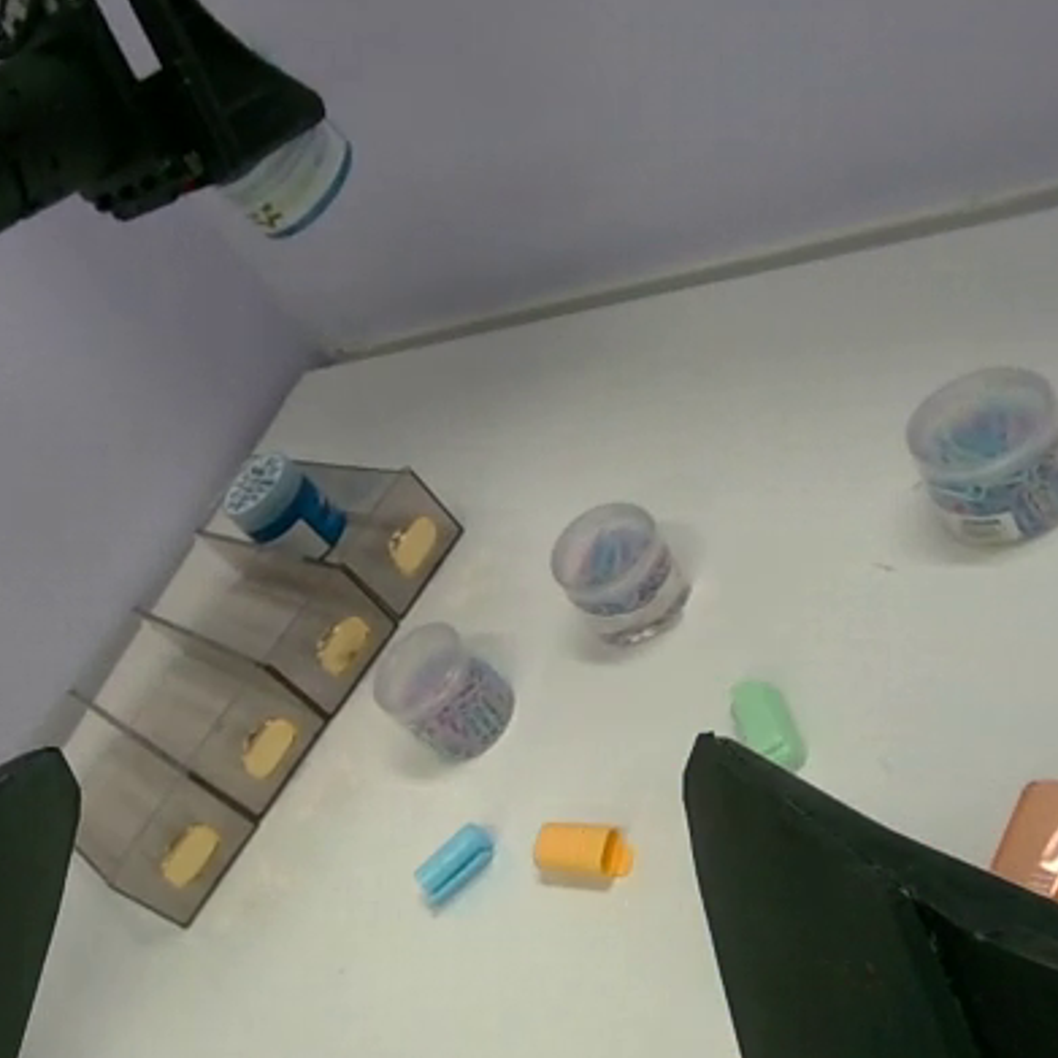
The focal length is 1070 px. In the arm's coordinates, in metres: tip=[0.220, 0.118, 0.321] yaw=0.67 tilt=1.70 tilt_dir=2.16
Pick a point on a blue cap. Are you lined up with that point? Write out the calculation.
Blue cap: pixel (461, 859)
Where the gripper would land if lowered vertically: below the image
Error right in the image ≈ -0.169 m
Error up in the image ≈ 0.222 m
Image right, in the arm's axes = (cos(yaw), sin(yaw)) = (cos(0.67), sin(0.67)) = (0.784, 0.621)
Image up, in the arm's axes = (-sin(yaw), cos(yaw)) = (-0.621, 0.784)
Move = error right · image right + error up · image up = -0.169 · (0.784, 0.621) + 0.222 · (-0.621, 0.784) = (-0.270, 0.069) m
Target = tip + move = (0.220, 0.118) + (-0.270, 0.069) = (-0.050, 0.187) m
Distance to move = √((-0.270)² + 0.069²) = 0.279 m
Lined up (within 0.02 m)? 0.279 ≥ 0.02, so no
